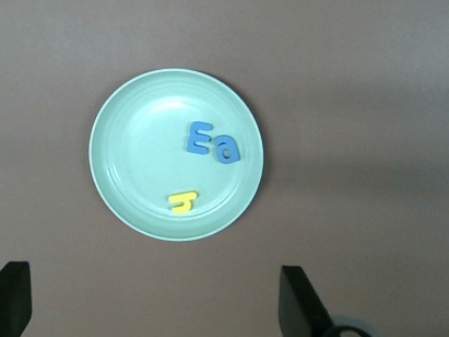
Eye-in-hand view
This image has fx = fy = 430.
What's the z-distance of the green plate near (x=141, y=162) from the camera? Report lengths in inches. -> 20.1 in
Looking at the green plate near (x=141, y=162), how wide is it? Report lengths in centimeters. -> 19.9 cm
